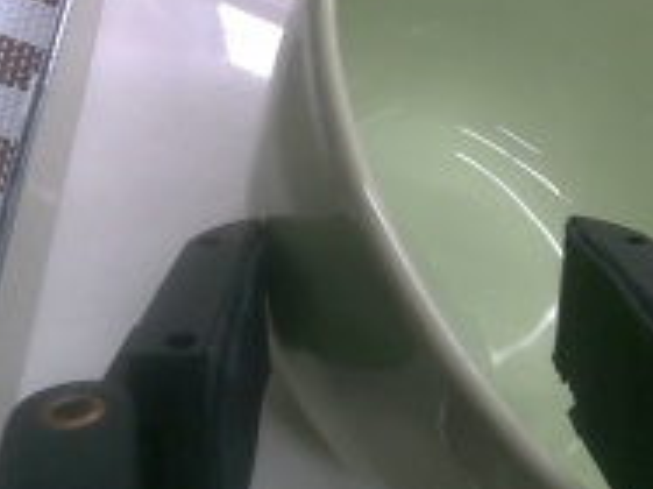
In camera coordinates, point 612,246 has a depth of 8.8 cm.
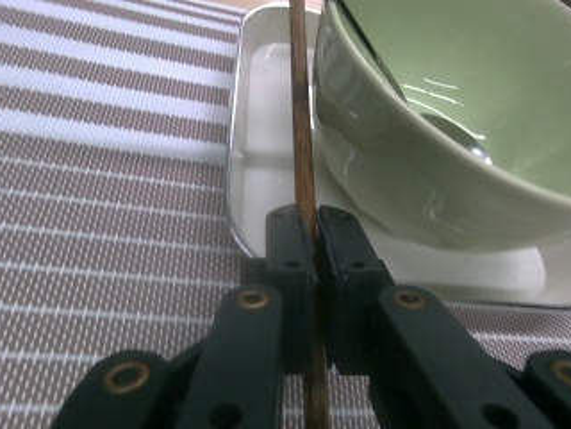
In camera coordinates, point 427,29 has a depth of 16.4 cm.
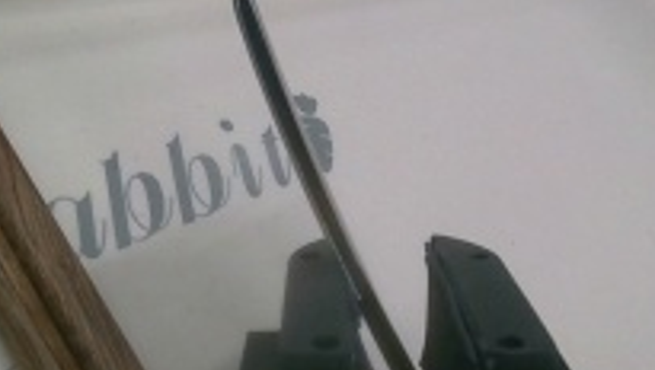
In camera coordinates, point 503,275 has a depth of 9.2 cm.
